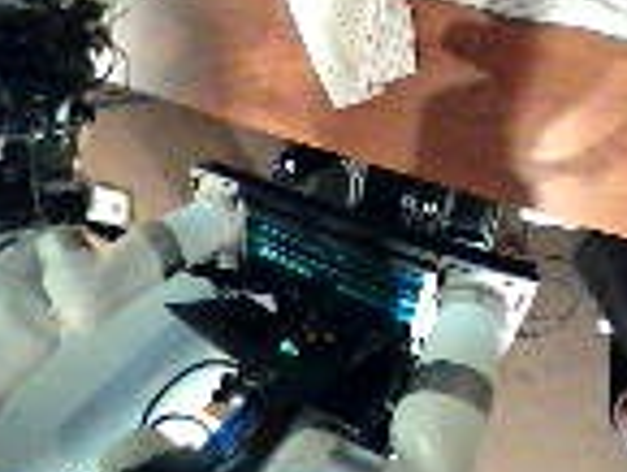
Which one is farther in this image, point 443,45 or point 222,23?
point 222,23

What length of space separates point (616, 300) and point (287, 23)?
2.711 ft

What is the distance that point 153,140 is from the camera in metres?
1.843

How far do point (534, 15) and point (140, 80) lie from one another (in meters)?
0.626

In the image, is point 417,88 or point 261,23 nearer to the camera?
point 417,88

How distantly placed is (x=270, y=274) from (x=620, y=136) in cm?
56.2

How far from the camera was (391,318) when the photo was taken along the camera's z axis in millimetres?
509

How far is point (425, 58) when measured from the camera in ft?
0.857

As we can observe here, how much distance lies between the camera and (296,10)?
0.294m

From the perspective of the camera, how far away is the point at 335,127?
35.1 cm

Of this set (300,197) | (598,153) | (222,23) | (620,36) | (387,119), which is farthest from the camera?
(300,197)

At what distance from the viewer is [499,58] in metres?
0.226

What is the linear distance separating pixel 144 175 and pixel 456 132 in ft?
7.163

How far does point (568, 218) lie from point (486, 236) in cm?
50.4

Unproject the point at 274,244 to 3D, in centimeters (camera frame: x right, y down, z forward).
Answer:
(-6.7, 1.6, 57.6)

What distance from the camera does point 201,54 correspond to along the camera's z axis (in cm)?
41.6

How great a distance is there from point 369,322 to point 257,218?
9.98 inches

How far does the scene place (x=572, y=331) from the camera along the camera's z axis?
104.3 centimetres

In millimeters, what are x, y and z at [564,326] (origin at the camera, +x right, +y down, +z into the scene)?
(926, 412, 1054)

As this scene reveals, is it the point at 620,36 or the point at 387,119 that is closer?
the point at 620,36

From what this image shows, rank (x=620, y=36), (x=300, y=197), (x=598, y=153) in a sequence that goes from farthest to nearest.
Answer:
(x=300, y=197)
(x=598, y=153)
(x=620, y=36)

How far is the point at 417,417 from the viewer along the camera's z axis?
0.949 ft

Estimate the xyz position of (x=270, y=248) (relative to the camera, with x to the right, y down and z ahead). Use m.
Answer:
(-0.075, 0.024, 0.586)
